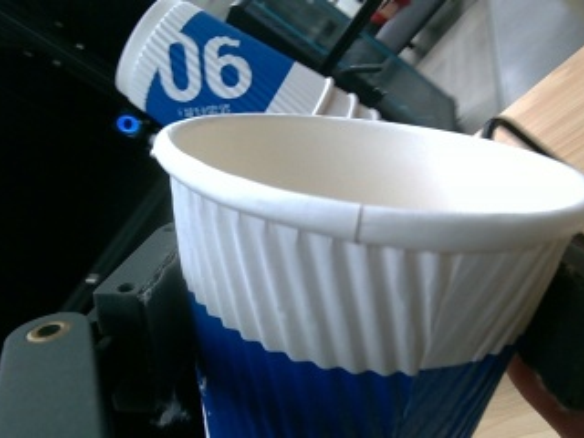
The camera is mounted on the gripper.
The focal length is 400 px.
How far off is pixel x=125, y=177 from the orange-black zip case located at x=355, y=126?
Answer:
I can't tell, because I don't see any orange-black zip case.
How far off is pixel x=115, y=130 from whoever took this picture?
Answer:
4.7 feet
